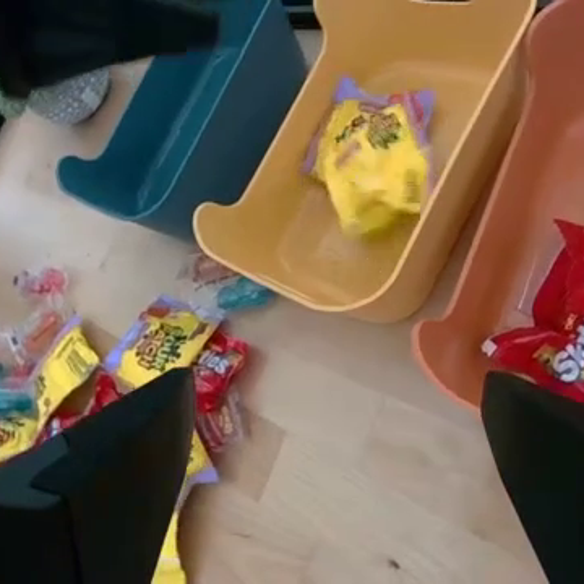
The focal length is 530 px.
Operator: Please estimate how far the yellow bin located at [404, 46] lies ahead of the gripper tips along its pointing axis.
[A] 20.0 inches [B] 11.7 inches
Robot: B
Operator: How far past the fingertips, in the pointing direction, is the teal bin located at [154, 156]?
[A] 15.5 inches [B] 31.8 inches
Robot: A
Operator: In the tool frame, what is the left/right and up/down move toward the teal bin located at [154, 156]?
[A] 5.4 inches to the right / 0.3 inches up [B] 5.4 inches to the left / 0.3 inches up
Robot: B
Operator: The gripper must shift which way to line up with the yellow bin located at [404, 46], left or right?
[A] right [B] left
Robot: A
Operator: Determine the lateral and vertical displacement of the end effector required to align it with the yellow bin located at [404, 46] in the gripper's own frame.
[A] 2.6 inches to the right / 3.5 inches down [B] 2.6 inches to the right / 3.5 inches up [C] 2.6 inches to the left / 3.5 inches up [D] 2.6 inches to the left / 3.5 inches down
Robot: B
